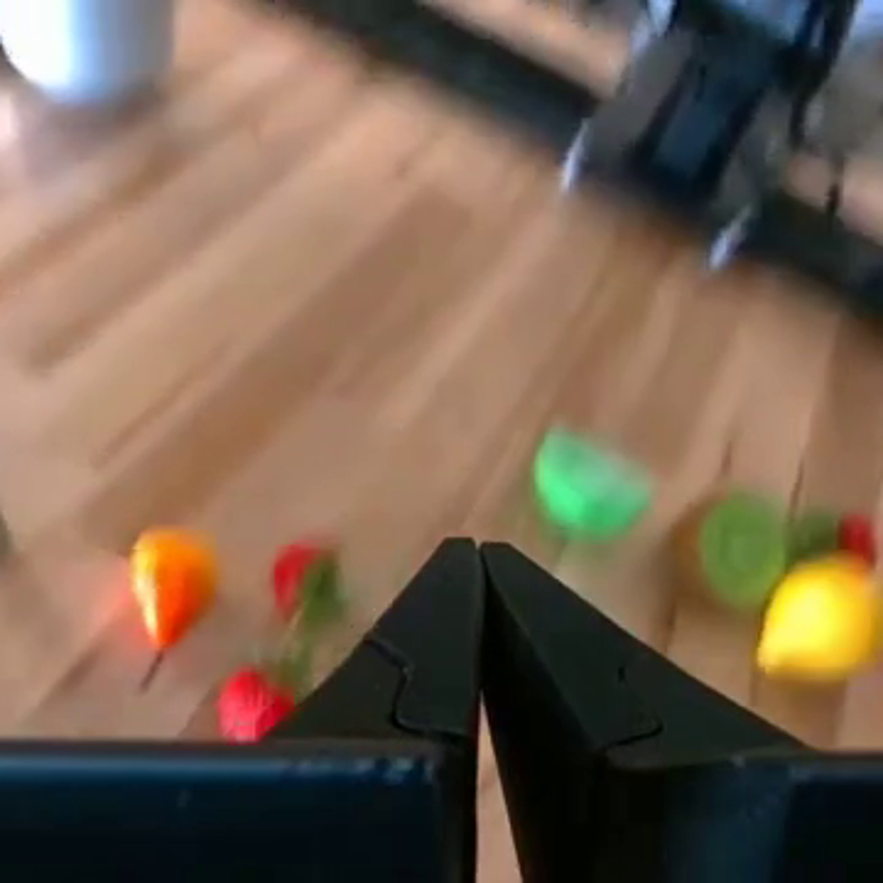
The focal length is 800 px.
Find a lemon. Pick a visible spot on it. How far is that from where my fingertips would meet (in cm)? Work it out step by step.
Where the fingertips would meet: pixel (471, 586), depth ≈ 11.0 cm
Lemon: pixel (825, 621), depth ≈ 30.9 cm
Ahead = object depth − fingertip depth = 30.9 − 11.0 = 19.9 cm
Right of the fingertips ≈ 15.8 cm
Down from the fingertips ≈ 4.9 cm
Total distance = √(ahead² + right² + down²) = √(19.9² + 15.8² + 4.9²) = 25.9 cm
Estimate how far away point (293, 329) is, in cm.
37.7
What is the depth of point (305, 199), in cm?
43.2
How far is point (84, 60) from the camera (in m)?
0.408
